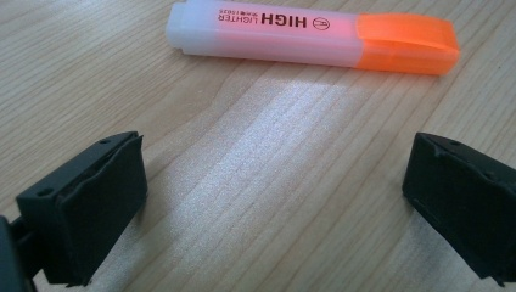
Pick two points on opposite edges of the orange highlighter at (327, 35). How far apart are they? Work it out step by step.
True size ≈ 11.7 cm
Edge pixels: (167, 22), (457, 47)
Size in the image = √((457 - 167)² + (47 - 22)²) = 291 px
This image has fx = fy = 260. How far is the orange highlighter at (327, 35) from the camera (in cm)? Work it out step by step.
Distance from the camera = focal length · true size / size in the image = 260 · 11.7 / 291 = 10.5 cm
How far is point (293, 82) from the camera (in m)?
0.113
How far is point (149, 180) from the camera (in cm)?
9.5
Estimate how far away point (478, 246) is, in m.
0.062
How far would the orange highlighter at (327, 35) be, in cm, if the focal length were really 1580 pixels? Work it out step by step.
Distance from the camera = focal length · true size / size in the image = 1580 · 11.7 / 291 = 63.5 cm
